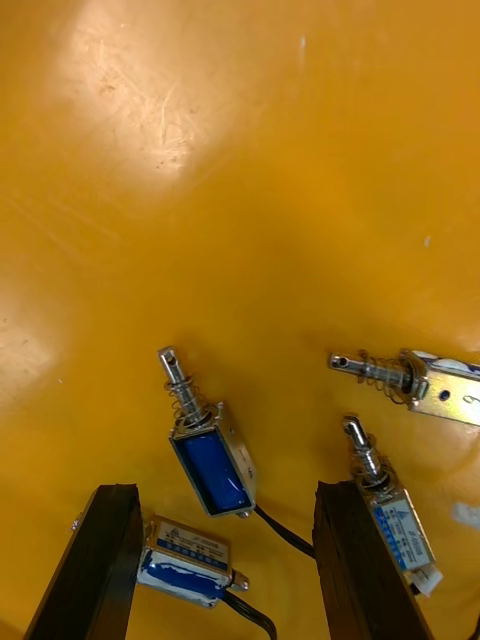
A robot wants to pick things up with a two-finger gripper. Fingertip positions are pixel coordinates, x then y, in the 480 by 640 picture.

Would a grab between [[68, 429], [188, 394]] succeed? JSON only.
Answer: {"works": false, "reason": "finger_hits_object"}

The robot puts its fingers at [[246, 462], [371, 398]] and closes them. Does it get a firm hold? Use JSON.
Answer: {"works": false, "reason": "finger_hits_object"}

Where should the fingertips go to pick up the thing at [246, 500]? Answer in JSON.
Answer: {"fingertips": [[147, 448], [266, 405]]}

